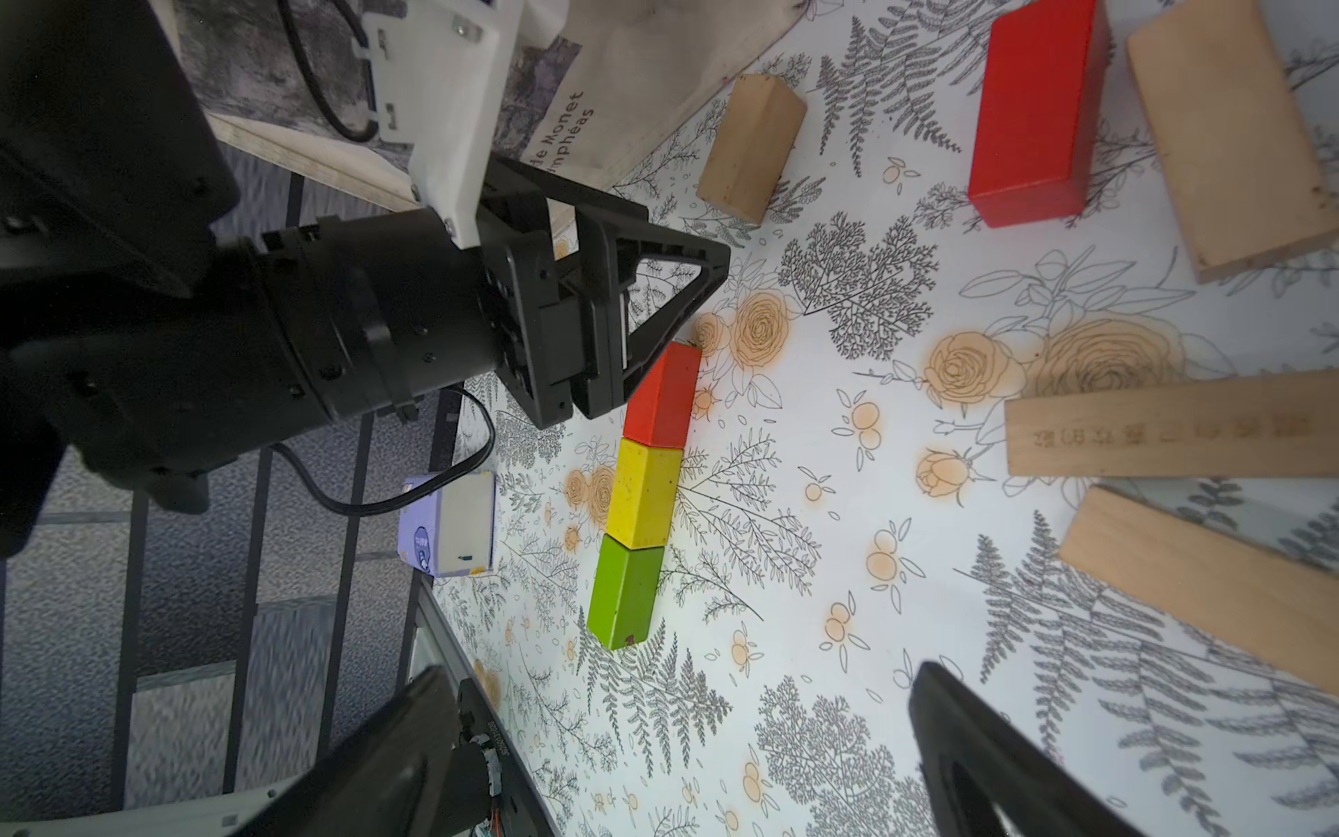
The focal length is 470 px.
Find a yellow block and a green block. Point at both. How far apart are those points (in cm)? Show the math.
Yellow block: pixel (648, 466), depth ≈ 28.2 cm
Green block: pixel (630, 568), depth ≈ 28.9 cm
Offset across the image ≈ 6.0 cm
Depth offset = 28.9 - 28.2 = 0.7 cm
Total distance = √(offset across the image² + depth offset²) = √(6.0² + 0.7²) = 6.0 cm
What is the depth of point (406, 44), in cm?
12.6
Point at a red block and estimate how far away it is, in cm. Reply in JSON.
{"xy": [1053, 39], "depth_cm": 14.8}
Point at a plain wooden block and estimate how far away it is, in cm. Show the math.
Pixel: (764, 111)
Edges: (717, 131), (786, 159)
Span in pixels = √((786 - 717)² + (159 - 131)²) = 74 px
Real span ≈ 3.9 cm
Distance from the camera = focal length × real span / span in pixels = 470 × 3.9 / 74 = 24.8 cm
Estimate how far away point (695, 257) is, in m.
0.201
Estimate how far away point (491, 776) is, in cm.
42.6
